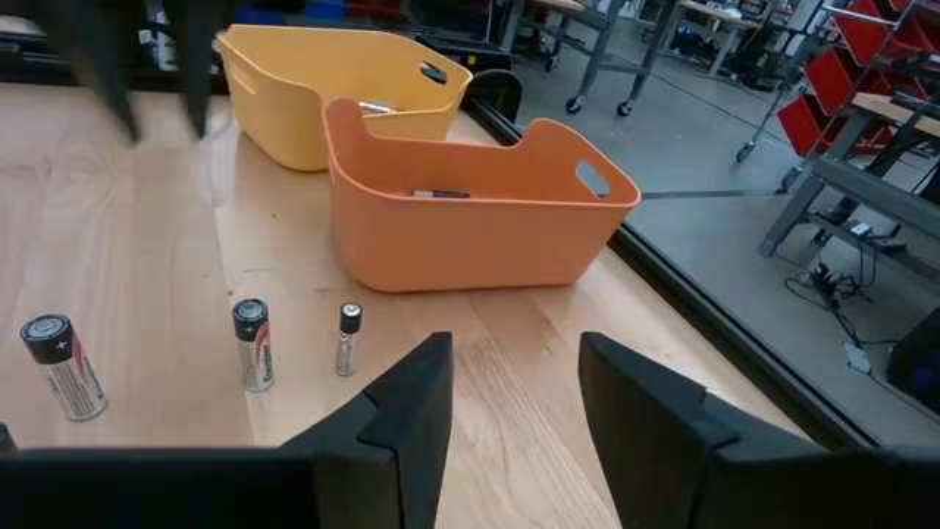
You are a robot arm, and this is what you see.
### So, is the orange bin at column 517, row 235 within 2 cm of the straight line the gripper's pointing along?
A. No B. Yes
A

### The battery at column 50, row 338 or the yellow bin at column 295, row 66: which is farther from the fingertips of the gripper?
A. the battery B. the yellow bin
B

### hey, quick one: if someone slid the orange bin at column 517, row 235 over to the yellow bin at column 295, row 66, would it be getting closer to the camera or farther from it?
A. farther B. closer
A

